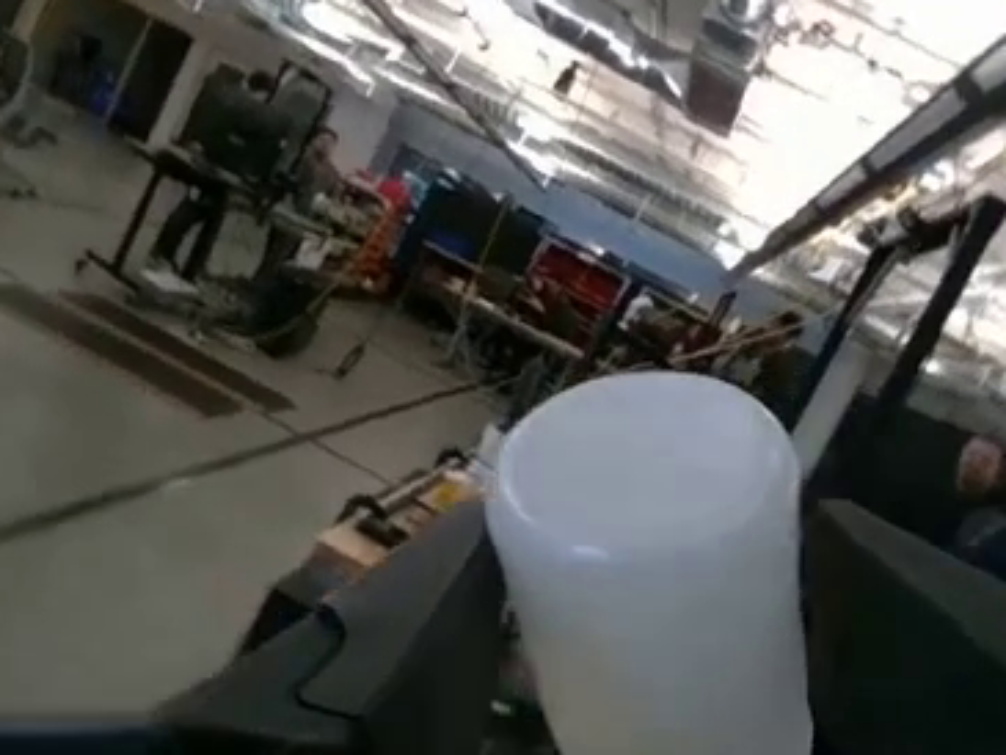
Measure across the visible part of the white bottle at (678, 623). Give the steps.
True size ≈ 3.0 cm
Edge pixels: (522, 631), (797, 617)
Apparent size = √((797 − 522)² + (631 − 617)²) = 275 px
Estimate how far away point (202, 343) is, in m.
4.787
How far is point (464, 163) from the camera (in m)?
5.749
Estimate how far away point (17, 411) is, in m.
3.194
